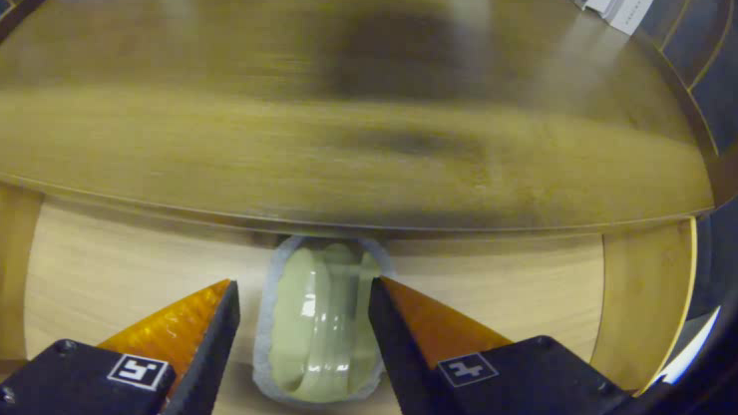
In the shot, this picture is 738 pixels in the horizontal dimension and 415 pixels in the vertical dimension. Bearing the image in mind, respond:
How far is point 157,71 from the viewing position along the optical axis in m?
0.09

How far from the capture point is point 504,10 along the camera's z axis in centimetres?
13.8

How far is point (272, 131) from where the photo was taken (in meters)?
0.09

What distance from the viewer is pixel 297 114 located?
0.299 ft

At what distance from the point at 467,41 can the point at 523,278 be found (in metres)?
0.17

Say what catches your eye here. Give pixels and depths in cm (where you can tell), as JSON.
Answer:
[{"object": "wooden countertop", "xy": [294, 95], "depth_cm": 9.4}, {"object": "clear wrapper", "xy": [319, 324]}]

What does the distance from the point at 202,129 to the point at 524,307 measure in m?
0.23

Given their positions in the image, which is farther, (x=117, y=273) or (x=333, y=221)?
(x=117, y=273)

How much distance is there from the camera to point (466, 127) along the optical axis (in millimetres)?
99

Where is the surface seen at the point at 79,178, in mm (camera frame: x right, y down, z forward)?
(-90, -7, 70)

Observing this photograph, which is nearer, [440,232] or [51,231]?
[440,232]

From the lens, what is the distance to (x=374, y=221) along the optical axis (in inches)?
3.32

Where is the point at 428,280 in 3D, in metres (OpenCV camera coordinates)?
(0.038, 0.052, 0.193)

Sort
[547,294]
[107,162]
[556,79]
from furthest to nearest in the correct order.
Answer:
[547,294] → [556,79] → [107,162]

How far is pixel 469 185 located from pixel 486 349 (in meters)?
0.06

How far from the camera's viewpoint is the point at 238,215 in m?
0.08

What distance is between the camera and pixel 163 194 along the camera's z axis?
76mm

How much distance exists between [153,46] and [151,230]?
139 mm
